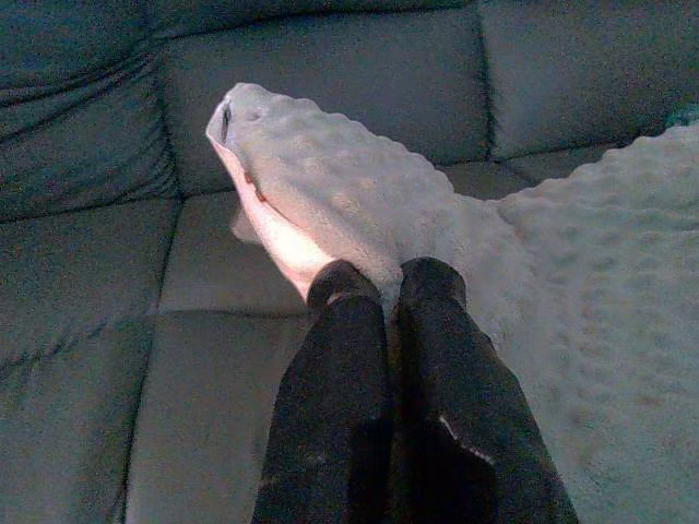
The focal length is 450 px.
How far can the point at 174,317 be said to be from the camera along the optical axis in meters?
0.43

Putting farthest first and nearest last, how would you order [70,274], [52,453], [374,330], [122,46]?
[122,46]
[70,274]
[52,453]
[374,330]

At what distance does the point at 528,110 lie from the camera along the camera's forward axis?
76.0 cm

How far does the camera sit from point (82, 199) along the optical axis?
24.24 inches

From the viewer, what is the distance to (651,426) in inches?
3.80

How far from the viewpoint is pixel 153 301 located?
17.82 inches

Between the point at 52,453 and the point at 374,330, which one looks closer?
the point at 374,330

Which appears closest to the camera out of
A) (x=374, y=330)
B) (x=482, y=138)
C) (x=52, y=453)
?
(x=374, y=330)

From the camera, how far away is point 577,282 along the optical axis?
5.40 inches

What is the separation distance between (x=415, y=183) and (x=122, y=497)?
295 mm

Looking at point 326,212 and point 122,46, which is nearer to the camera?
point 326,212

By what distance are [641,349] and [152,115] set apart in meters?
0.69

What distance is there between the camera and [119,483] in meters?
0.30

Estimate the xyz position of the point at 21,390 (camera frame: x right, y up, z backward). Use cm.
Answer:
(-27.1, -10.4, -35.6)

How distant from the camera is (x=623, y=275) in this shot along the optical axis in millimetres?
138

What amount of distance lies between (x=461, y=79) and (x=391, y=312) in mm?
738

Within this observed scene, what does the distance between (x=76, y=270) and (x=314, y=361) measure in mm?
523

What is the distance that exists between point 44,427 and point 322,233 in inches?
13.50

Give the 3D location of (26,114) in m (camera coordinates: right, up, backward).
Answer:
(-0.424, 0.192, -0.566)

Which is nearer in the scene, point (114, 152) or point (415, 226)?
point (415, 226)

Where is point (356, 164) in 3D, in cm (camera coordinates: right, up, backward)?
(0.1, 2.9, -13.1)

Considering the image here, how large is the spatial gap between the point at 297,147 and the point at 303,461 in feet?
0.33

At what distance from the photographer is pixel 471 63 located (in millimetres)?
737
